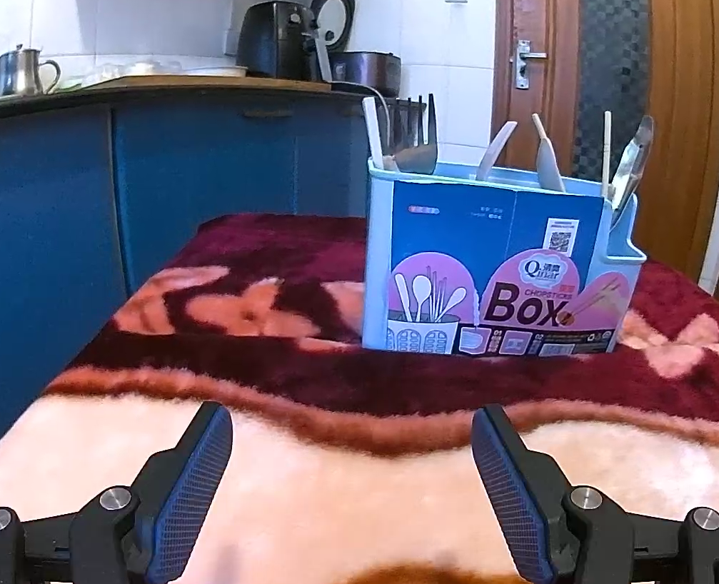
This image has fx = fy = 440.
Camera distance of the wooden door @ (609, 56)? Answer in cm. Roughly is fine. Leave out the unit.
116

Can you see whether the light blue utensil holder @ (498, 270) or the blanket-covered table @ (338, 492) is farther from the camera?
light blue utensil holder

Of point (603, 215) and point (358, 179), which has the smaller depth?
point (603, 215)

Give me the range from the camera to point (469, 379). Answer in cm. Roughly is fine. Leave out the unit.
24

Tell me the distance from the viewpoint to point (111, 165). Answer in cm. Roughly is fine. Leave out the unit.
56

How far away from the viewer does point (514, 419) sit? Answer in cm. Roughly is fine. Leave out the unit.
21

